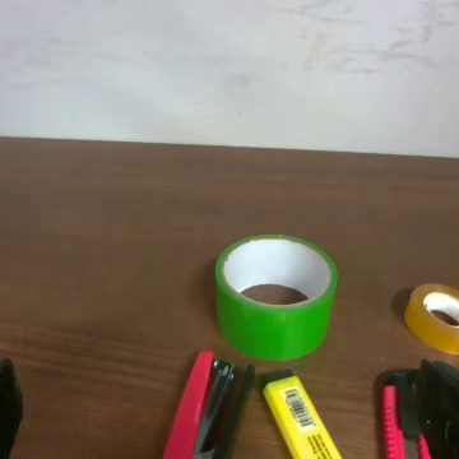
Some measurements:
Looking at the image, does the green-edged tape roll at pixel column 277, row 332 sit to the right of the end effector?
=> Yes
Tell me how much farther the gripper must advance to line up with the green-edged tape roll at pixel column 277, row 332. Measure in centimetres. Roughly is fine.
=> Approximately 15 cm
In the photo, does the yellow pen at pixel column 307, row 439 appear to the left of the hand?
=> No
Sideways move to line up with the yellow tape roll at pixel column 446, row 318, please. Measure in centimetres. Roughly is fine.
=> 17 cm to the right
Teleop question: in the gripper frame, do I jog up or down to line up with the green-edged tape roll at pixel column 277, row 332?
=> Down
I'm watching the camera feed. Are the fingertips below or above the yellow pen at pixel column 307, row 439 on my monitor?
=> Above
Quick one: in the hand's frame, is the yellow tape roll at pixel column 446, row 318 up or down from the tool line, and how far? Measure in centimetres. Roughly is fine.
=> 13 cm down
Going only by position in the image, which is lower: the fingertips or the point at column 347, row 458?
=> The point at column 347, row 458
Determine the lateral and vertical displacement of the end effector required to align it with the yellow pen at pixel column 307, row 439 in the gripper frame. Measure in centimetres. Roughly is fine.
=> 5 cm to the right / 13 cm down
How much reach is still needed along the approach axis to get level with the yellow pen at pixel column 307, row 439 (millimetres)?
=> Approximately 90 mm
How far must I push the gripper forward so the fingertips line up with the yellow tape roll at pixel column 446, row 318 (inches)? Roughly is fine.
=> Approximately 8 in
